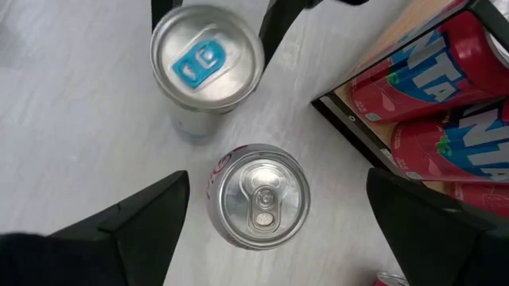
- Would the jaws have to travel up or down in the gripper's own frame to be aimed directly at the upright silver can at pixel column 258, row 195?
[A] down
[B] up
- [A]
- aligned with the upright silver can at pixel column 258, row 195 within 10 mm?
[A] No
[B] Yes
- [A]
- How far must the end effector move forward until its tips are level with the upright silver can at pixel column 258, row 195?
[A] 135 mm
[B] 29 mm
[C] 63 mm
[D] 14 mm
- [B]
